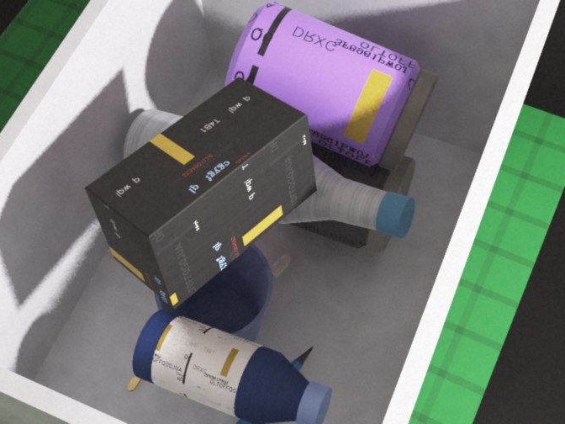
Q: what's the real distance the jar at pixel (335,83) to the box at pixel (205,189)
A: Around 6.0 inches
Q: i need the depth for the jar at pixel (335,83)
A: Around 23.6 inches
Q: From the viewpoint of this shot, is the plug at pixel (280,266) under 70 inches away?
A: Yes
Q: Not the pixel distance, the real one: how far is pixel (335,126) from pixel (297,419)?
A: Around 8.2 inches
